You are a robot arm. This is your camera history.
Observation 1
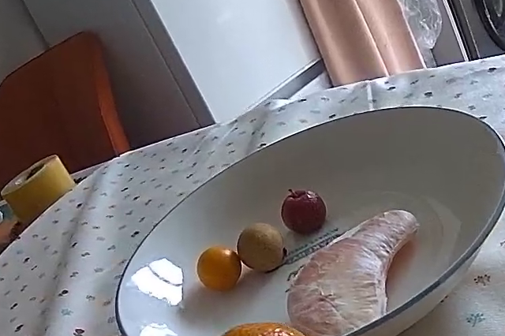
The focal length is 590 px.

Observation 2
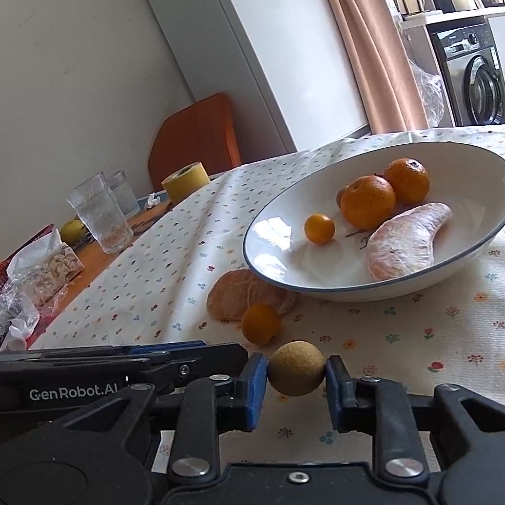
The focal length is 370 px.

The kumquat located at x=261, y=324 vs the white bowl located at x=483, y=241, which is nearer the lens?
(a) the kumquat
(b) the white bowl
(b) the white bowl
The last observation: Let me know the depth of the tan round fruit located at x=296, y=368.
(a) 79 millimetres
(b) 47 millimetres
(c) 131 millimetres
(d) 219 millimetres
(c) 131 millimetres
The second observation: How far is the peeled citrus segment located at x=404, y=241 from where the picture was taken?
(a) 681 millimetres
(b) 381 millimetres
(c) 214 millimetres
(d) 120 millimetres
(c) 214 millimetres
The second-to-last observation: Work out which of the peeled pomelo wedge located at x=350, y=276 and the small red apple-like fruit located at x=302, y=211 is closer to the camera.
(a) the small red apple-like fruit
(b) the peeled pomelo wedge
(b) the peeled pomelo wedge
